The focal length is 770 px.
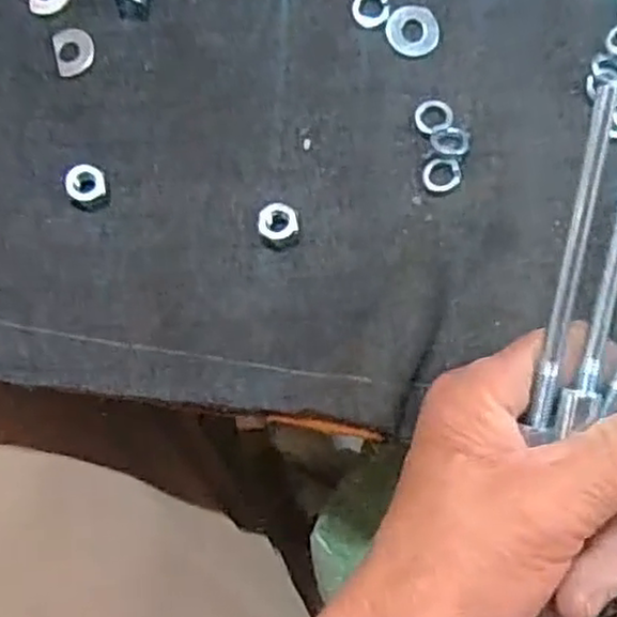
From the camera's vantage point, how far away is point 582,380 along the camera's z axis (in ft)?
0.72

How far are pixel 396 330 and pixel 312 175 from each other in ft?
0.21

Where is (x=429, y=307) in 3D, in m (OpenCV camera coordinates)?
(0.040, 0.000, 0.252)

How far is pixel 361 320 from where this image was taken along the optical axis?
25.7 cm

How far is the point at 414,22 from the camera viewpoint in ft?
0.94

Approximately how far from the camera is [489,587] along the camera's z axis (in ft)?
0.63

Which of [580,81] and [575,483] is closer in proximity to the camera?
[575,483]

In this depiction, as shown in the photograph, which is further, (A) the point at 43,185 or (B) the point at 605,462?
(A) the point at 43,185

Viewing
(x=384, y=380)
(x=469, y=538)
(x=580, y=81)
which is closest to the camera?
(x=469, y=538)

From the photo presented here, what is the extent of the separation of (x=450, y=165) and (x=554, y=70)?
5.3 cm

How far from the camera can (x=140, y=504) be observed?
0.33 metres

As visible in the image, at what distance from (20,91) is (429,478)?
0.665 feet

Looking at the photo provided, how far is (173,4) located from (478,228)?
0.459 ft

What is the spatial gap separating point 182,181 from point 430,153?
0.288ft

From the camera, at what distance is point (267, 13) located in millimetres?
291

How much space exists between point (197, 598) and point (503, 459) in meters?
0.18

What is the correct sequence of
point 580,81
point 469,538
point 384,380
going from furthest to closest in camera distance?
point 580,81
point 384,380
point 469,538

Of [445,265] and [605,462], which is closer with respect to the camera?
[605,462]

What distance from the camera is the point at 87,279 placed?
27.3 cm

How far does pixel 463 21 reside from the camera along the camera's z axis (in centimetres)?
28.6

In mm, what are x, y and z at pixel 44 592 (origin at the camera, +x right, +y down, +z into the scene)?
(-102, 110, 296)

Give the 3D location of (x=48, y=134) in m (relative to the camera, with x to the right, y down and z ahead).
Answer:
(-0.092, -0.061, 0.286)

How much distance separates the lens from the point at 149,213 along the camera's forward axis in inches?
10.91
